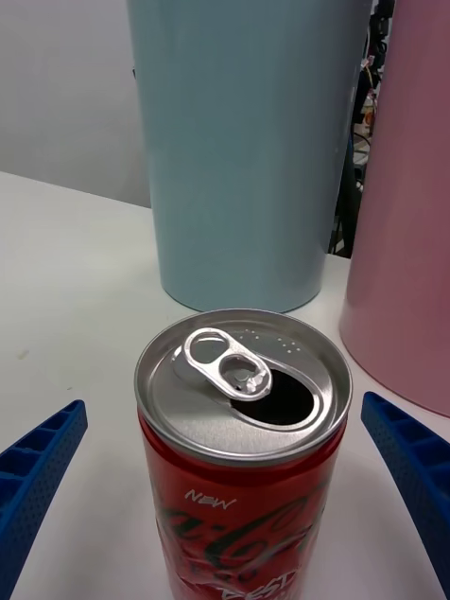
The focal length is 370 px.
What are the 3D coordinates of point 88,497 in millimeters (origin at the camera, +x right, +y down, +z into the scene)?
(-62, 90, 167)

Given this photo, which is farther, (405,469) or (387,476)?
(387,476)

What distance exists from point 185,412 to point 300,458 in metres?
0.026

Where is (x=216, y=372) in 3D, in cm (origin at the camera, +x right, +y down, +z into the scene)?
(-0.2, 1.7, 8.9)

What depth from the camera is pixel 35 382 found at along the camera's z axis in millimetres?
228

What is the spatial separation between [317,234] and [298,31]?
12.6cm

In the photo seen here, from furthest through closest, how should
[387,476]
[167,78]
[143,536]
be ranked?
[167,78], [387,476], [143,536]

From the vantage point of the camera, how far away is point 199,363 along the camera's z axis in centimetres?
9.1

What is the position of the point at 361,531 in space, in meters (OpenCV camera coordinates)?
(0.058, 0.097, 0.155)

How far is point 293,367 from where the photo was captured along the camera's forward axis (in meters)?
0.094

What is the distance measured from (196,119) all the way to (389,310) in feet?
0.513

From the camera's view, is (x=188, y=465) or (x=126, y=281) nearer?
(x=188, y=465)

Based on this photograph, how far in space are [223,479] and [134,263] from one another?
0.315 metres

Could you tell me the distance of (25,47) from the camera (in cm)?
117.0

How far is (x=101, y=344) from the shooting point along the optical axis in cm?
26.1

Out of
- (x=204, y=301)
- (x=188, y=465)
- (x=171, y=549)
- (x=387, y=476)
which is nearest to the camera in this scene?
(x=188, y=465)

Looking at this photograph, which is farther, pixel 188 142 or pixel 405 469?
pixel 188 142

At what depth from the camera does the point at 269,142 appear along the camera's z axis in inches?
8.64

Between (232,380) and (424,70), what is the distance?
0.158m

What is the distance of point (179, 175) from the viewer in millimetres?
244

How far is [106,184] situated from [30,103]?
0.411 meters

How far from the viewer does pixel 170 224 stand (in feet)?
0.898

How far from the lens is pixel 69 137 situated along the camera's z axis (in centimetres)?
138.1
